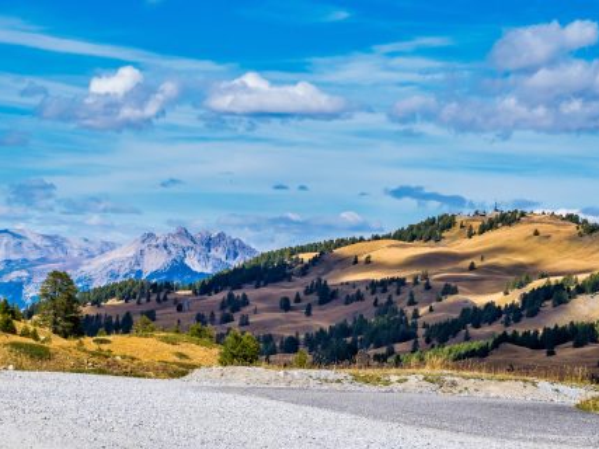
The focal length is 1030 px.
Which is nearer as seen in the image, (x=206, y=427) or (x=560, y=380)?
(x=206, y=427)

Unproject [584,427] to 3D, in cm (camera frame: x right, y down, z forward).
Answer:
(1126, 801, 4085)

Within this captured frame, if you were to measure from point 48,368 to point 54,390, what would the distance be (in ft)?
89.2

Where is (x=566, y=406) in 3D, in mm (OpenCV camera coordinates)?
(14640, 9981, 56757)

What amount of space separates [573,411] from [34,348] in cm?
3880

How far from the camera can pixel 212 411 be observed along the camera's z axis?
3682 centimetres

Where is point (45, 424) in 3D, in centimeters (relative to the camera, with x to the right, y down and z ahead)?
(-685, 539, 2774)

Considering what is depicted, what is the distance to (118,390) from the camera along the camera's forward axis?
151 ft

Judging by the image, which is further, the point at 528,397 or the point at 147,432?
the point at 528,397

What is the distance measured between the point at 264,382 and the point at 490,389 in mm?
14408

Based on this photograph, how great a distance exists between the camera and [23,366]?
66656mm

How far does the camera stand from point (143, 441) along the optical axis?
86.8 feet

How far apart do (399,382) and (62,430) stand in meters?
42.4

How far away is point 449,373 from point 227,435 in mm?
45192

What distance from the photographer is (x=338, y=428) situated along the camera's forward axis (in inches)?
1351

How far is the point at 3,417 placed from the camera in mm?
28304

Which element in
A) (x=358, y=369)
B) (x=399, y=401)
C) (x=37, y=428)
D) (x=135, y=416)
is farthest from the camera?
(x=358, y=369)

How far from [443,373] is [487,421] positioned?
30218 millimetres

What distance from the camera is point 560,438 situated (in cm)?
3549

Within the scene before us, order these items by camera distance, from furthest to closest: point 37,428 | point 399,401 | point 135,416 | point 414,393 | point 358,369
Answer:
point 358,369 → point 414,393 → point 399,401 → point 135,416 → point 37,428

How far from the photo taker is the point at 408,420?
133ft

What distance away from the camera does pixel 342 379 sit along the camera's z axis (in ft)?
222

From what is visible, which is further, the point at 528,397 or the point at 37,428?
the point at 528,397
